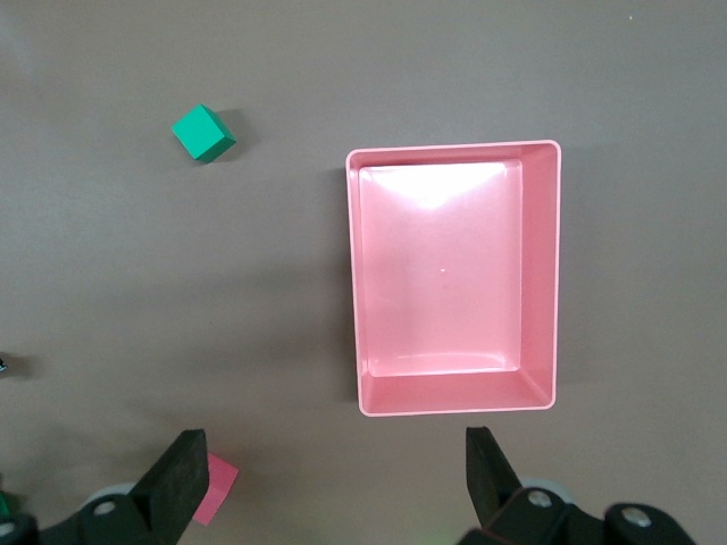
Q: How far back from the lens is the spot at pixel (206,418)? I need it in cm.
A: 65.6 cm
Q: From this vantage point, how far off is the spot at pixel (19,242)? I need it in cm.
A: 61.5 cm
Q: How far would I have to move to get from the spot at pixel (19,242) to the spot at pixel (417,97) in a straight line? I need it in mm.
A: 588 mm
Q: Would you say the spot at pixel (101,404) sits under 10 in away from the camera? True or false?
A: false
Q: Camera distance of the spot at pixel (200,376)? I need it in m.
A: 0.645 m
